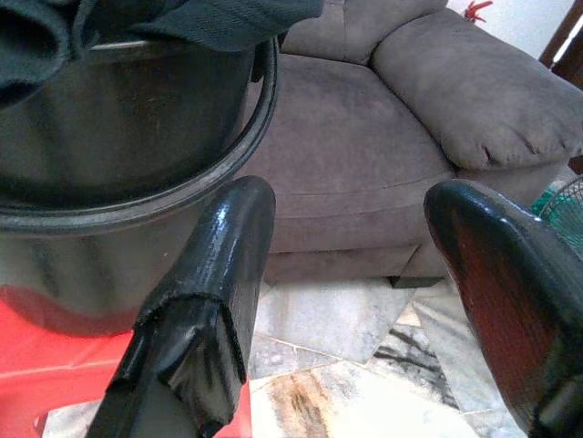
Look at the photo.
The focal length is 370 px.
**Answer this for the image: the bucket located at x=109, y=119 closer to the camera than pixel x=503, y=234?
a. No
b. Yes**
a. No

